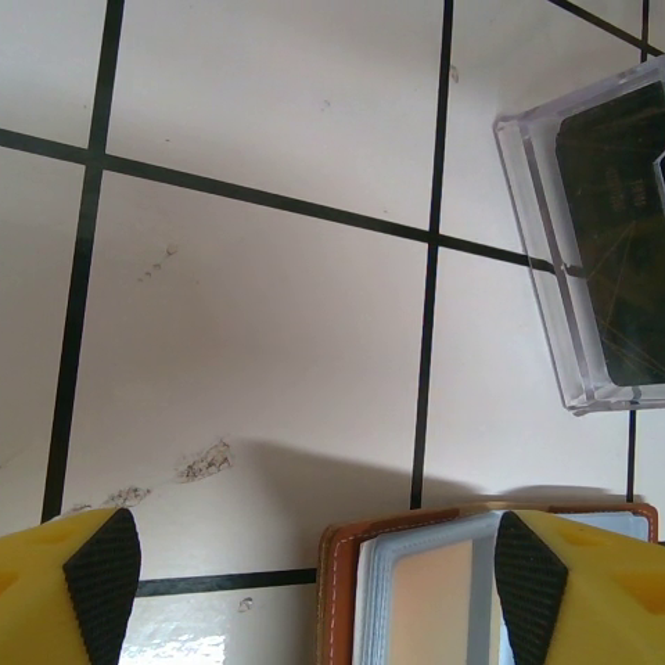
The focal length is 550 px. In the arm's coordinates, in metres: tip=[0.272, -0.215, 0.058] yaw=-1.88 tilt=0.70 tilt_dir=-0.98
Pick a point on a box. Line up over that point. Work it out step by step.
Box: pixel (631, 172)
Where the gripper would land: (223, 482)
Gap right in the image ≈ 0.125 m
Gap up in the image ≈ 0.092 m
Image right, in the arm's axes = (cos(yaw), sin(yaw)) = (cos(-1.88), sin(-1.88)) = (-0.304, -0.953)
Image up, in the arm's axes = (-sin(yaw), cos(yaw)) = (0.953, -0.304)
Move = gap right × image right + gap up × image up = 0.125 × (-0.304, -0.953) + 0.092 × (0.953, -0.304) = (0.050, -0.147) m
Target = tip + move = (0.272, -0.215) + (0.050, -0.147) = (0.322, -0.362) m
Length of the move = √(0.050² + (-0.147)²) = 0.155 m
Already lined up (within 0.02 m)? 0.155 ≥ 0.02, so no
